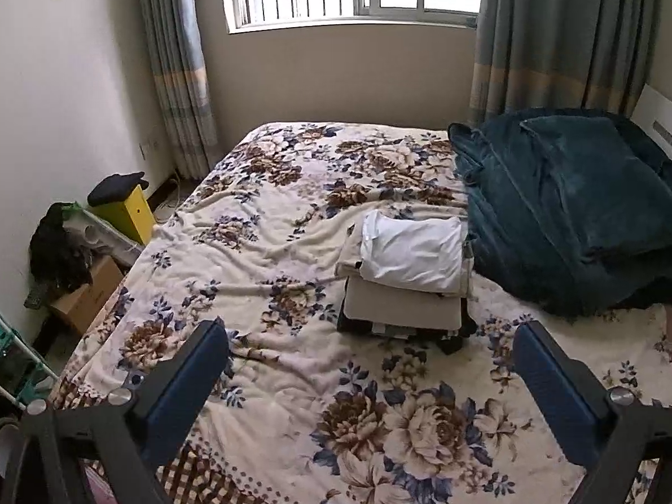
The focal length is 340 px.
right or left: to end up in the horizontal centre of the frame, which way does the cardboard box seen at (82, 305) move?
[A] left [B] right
[B] right
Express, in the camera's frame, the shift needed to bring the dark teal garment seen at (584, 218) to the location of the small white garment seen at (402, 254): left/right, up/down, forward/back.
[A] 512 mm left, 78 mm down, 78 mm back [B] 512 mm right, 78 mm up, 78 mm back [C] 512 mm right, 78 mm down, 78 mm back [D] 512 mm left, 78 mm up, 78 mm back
[A] 512 mm left, 78 mm down, 78 mm back
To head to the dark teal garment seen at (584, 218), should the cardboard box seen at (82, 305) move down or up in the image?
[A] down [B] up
[B] up
